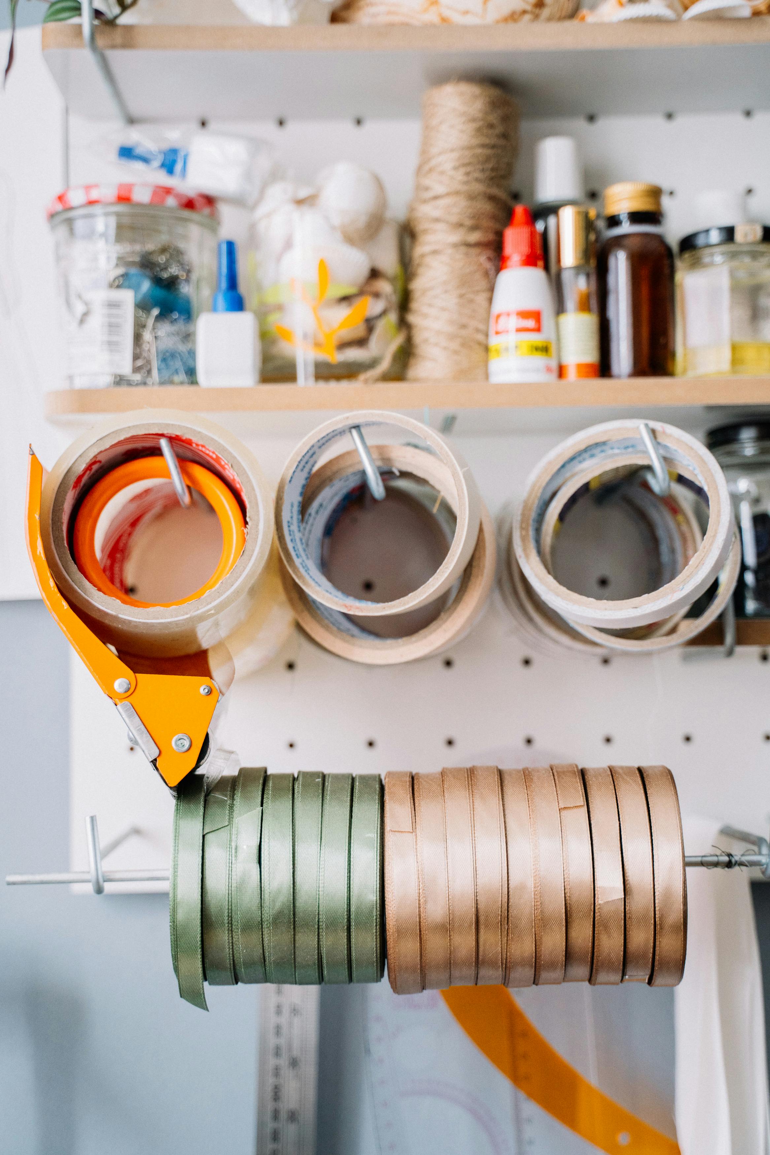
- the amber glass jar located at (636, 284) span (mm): 107
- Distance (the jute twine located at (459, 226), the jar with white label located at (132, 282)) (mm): 180
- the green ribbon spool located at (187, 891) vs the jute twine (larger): jute twine
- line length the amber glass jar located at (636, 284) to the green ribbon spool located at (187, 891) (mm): 395
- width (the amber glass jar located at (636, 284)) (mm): 41
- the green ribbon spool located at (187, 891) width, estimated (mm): 14
